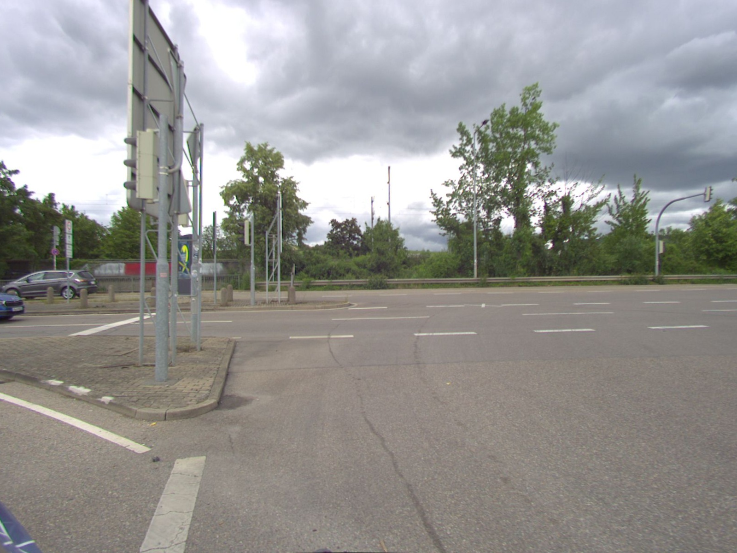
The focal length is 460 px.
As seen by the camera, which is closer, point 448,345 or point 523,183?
point 448,345

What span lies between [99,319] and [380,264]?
21.1m

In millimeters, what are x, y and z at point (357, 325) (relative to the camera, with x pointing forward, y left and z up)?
(11938, 297, -1240)

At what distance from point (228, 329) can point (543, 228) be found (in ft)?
101

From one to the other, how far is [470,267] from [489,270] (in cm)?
141

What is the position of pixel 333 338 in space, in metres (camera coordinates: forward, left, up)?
(9.87, 0.75, -1.31)

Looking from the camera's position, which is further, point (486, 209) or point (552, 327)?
point (486, 209)

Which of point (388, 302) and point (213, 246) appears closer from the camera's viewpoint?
point (388, 302)

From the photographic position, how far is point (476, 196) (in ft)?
115

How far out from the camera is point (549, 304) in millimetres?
17108

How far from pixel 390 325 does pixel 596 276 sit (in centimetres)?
2792

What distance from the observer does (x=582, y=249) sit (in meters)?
35.6

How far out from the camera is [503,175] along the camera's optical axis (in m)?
34.6

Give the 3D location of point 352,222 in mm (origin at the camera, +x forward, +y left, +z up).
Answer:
(50784, 1849, 5810)

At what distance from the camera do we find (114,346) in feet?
26.8

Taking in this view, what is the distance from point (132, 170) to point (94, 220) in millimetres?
48414

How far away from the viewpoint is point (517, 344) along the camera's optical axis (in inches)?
341

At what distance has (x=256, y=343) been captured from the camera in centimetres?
933

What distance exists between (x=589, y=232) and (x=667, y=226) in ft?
86.8

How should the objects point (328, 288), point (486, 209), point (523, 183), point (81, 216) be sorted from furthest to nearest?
point (81, 216)
point (486, 209)
point (523, 183)
point (328, 288)

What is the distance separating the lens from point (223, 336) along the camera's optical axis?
955cm

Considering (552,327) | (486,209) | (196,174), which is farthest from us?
(486,209)

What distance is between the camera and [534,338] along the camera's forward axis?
9.60m
